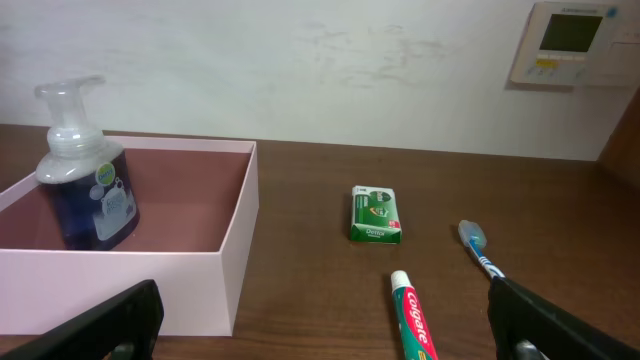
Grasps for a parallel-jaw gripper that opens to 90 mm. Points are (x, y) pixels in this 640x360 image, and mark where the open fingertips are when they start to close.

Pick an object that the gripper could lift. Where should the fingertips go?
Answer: [[455, 245], [495, 247]]

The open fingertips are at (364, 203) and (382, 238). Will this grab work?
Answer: No

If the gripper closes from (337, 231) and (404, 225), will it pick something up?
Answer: Yes

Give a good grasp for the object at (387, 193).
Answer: [[342, 216], [402, 222]]

